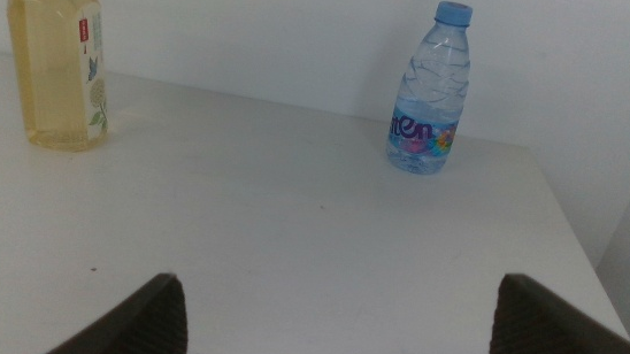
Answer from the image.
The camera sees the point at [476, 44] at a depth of 59.1 centimetres.
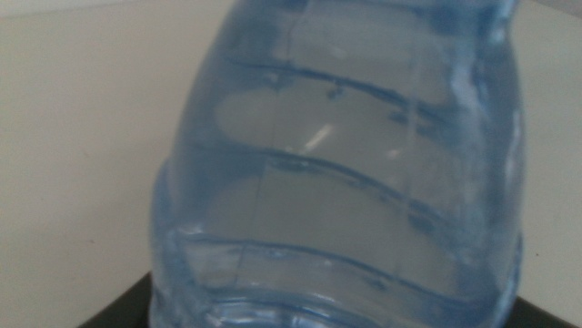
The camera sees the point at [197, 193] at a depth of 22.7 centimetres.
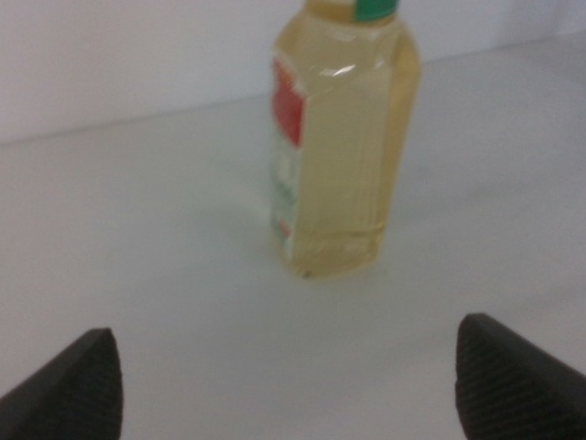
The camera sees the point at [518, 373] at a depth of 9.4 centimetres.
